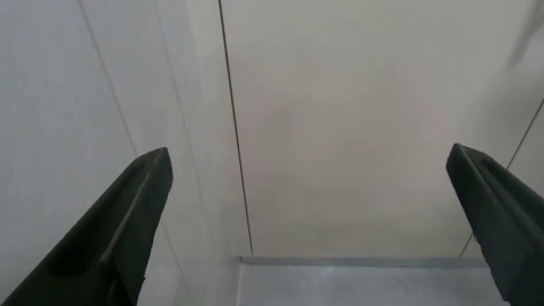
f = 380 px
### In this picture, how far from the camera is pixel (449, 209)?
about 24.2 inches

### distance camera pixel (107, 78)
about 8.6 inches

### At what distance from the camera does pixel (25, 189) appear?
about 6.2 inches

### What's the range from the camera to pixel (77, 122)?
about 7.6 inches

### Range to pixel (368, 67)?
about 17.7 inches

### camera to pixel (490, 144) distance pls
about 20.5 inches

